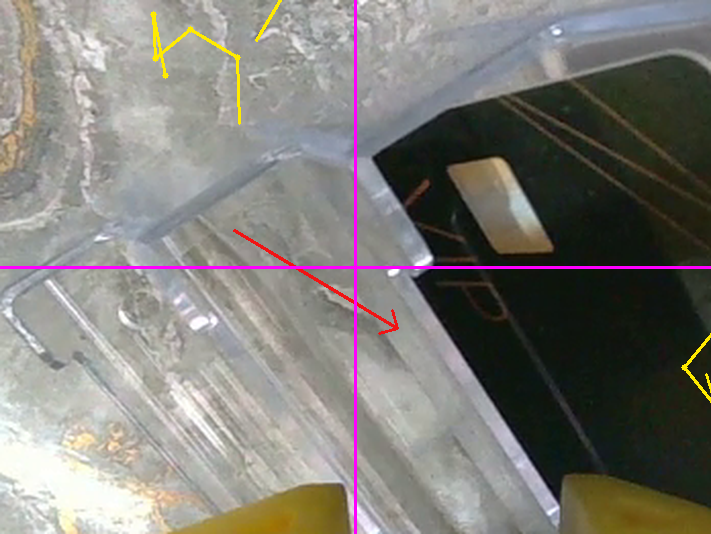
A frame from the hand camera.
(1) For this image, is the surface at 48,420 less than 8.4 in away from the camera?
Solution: yes
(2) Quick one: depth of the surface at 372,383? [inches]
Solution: The depth is 6.2 in.
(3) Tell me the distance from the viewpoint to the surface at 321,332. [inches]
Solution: Close to 6.0 in.
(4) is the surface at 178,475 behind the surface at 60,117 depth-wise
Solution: yes
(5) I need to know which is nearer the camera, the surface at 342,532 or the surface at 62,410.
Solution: Going with the surface at 342,532.
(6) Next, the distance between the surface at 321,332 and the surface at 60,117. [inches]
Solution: Looks like 2.3 in.
